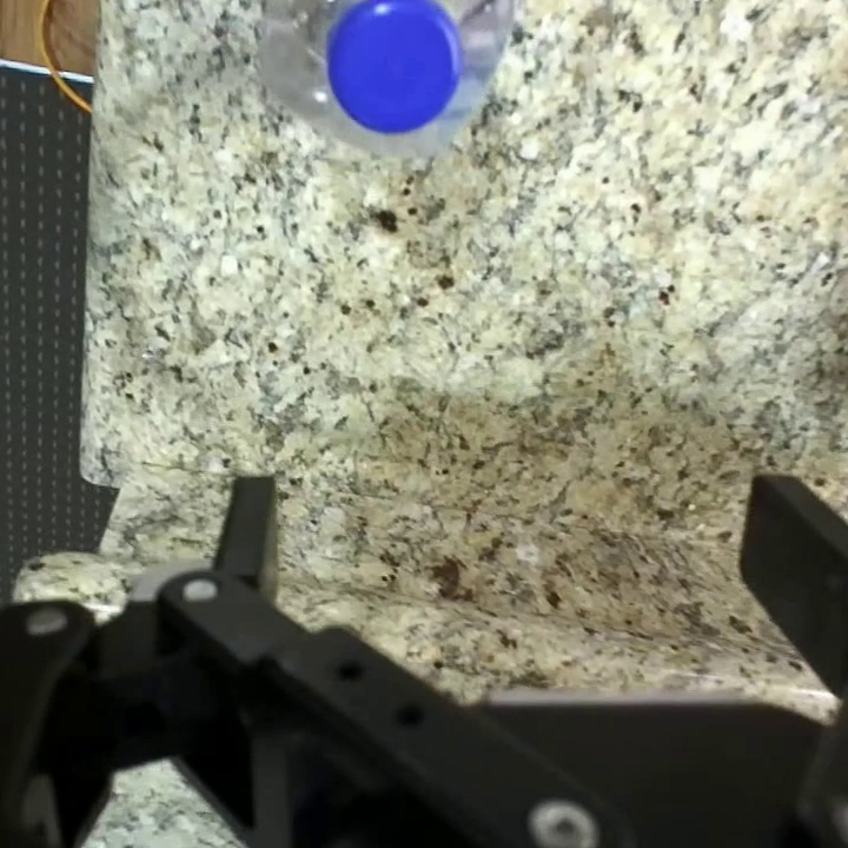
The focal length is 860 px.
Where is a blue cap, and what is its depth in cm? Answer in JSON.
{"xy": [393, 39], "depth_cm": 18.6}
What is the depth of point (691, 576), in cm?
47.4
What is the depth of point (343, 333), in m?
0.425
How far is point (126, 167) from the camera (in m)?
0.380
